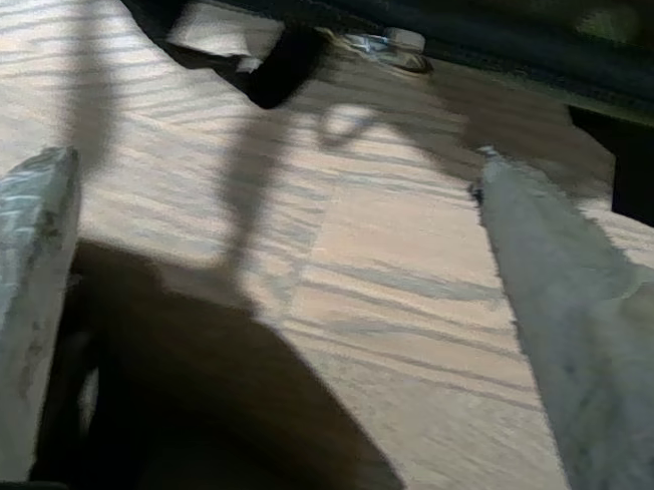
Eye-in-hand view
From the viewpoint of this photo, the point at x=161, y=266 is fifteen inches away.
A string stretched from the point at x=483, y=377 to the point at x=161, y=266 would measure eight inches.
Looking at the point at x=458, y=31 and the point at x=483, y=377, the one further back is the point at x=483, y=377.
Straight-line distance, the point at x=427, y=315 to the point at x=220, y=255: five inches.
From the viewpoint of this photo, the point at x=513, y=363 is sixteen inches away.
The picture puts the point at x=220, y=255 at a depth of fifteen inches.
